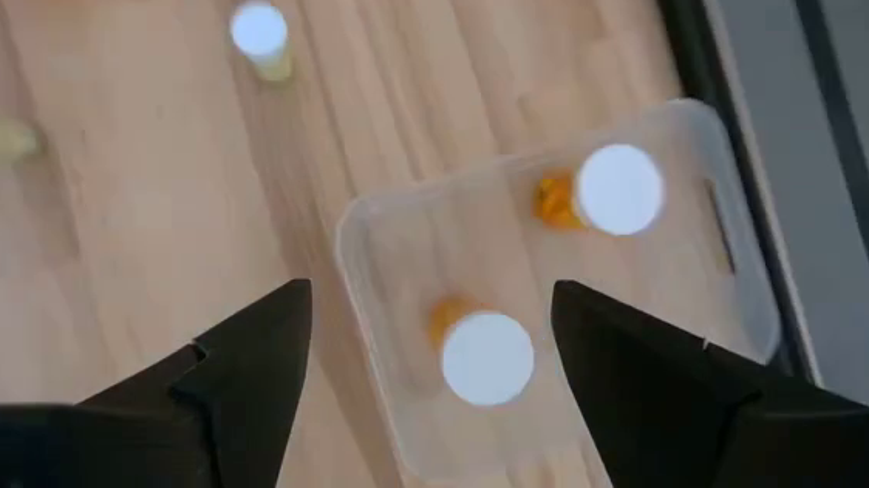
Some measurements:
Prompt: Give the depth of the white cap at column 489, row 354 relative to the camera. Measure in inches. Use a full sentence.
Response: The camera is separated from the white cap at column 489, row 354 by 9.5 in.

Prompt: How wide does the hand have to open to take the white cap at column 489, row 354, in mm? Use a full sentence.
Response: In reality, the white cap at column 489, row 354 is 45 mm wide.

